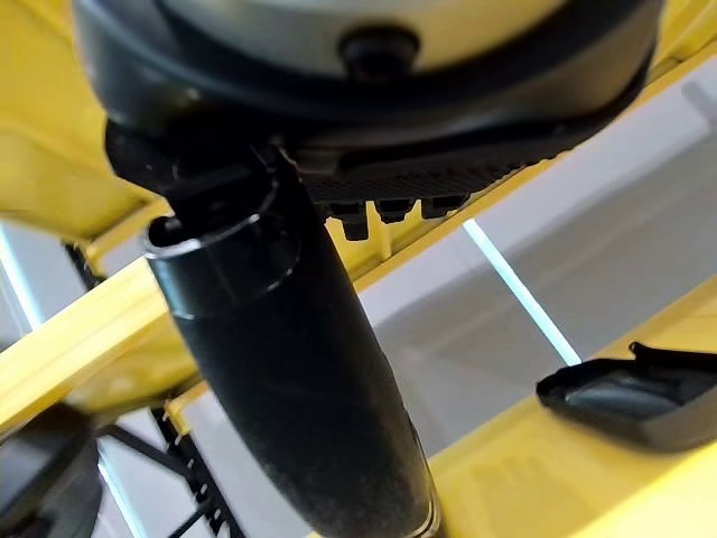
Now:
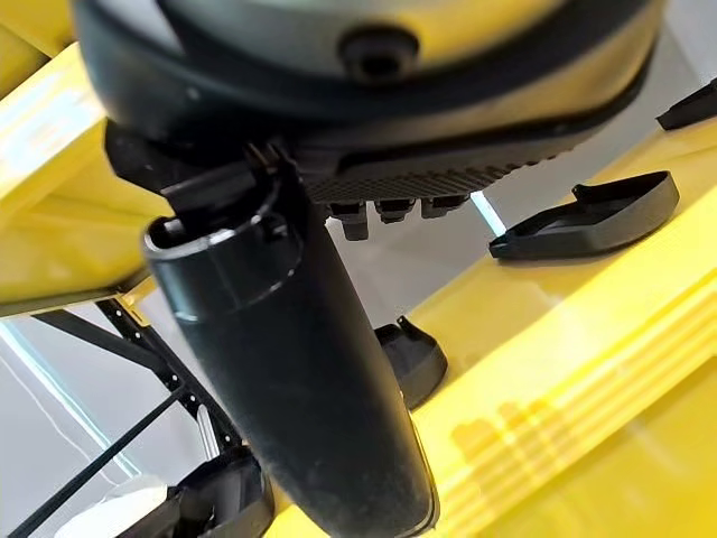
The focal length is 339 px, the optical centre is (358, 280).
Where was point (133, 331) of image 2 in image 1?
[173, 437]
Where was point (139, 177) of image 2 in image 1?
on the gripper
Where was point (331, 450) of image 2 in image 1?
on the gripper
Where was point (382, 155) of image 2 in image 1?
on the gripper
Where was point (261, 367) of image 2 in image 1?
on the gripper
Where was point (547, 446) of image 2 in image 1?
out of view
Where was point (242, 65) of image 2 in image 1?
on the gripper
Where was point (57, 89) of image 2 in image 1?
[106, 293]
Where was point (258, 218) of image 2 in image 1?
on the gripper
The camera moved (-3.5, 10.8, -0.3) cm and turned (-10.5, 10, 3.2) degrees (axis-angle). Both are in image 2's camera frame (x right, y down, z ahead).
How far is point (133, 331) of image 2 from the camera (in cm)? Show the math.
In image 1: (173, 437)
Lens distortion: small
Corrected for the turn = (173, 437) rotated by (10.5, -10, -3.2) degrees = (113, 392)
Shift in y = 392 − 331 = 61 px
Pixels from centre = 392 − 280 = 112 px
Depth = (focal length × move down − pixels from centre × move ahead) ÷ shift = (339 × 10.8 − 112 × (-0.3)) ÷ 61 = (3661.2 − (-33.6)) ÷ 61 = 3694.8 ÷ 61 = 60.6 cm
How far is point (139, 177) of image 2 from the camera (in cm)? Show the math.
In image 1: it moves with the camera, so can't triangulate
Depth ≈ 5.7 cm
